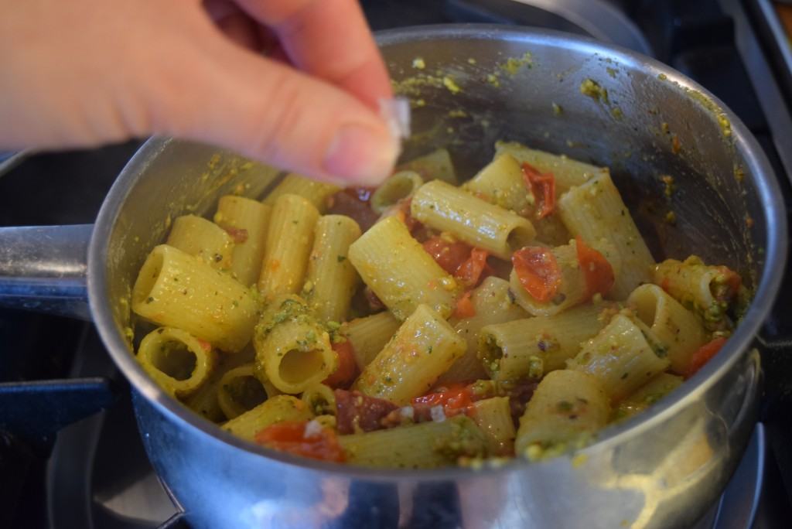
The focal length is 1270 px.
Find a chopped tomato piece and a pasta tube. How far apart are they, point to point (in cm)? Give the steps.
Chopped tomato piece: at (302, 440), depth: about 32.0 cm
Pasta tube: at (416, 445), depth: about 32.0 cm
Difference in the image plane: about 2.9 cm
Depth difference = 32.0 - 32.0 = 0.0 cm
Straight-line distance = sqrt(difference in the image plane^2 + depth difference^2) = sqrt(2.9^2 + 0.0^2) = 2.9 cm
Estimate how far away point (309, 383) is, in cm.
35.3
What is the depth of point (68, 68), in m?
0.263
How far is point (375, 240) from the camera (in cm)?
38.0
